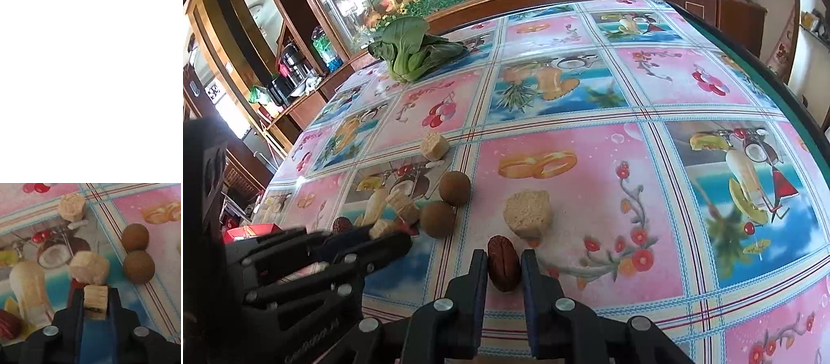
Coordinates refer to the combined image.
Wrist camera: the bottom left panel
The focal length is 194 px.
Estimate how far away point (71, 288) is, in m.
0.131
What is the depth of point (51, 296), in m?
0.127
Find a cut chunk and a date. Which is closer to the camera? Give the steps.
Cut chunk: at (71, 207), depth ~ 15.4 cm
Date: at (2, 324), depth ~ 10.4 cm
Depths: 10.4 < 15.4
Closer to the camera: date
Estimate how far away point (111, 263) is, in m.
0.142
